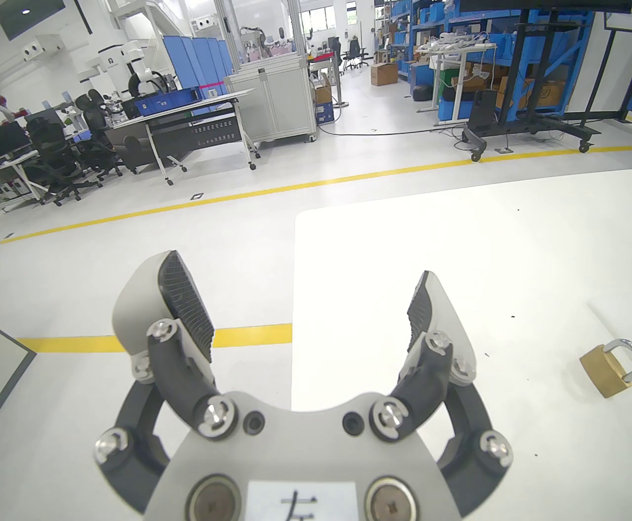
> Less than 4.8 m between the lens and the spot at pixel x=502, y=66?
Yes.
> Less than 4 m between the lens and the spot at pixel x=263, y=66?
Yes.
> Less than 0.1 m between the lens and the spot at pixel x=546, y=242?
No.
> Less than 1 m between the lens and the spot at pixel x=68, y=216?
No.
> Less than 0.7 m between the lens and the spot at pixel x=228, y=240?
No.
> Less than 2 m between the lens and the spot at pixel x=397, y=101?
No.
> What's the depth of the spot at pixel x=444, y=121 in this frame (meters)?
2.64 m.
